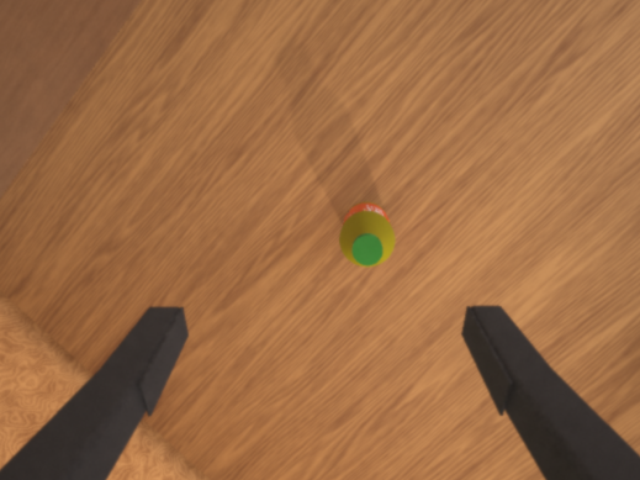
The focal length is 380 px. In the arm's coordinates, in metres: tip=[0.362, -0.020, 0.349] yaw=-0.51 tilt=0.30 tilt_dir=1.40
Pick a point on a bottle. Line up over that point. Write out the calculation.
Bottle: at (366, 242)
Where the gripper would land: (355, 195)
Gap right in the image ≈ 0.015 m
Gap up in the image ≈ -0.031 m
Image right, in the arm's axes = (cos(yaw), sin(yaw)) = (cos(-0.51), sin(-0.51)) = (0.873, -0.488)
Image up, in the arm's axes = (-sin(yaw), cos(yaw)) = (0.488, 0.873)
Move = gap right × image right + gap up × image up = 0.015 × (0.873, -0.488) + (-0.031) × (0.488, 0.873) = (-0.002, -0.034) m
Goal = tip + move = (0.362, -0.020) + (-0.002, -0.034) = (0.360, -0.054) m
Distance to move = √((-0.002)² + (-0.034)²) = 0.034 m
Lined up before moving (within 0.02 m)? 0.034 ≥ 0.02, so no
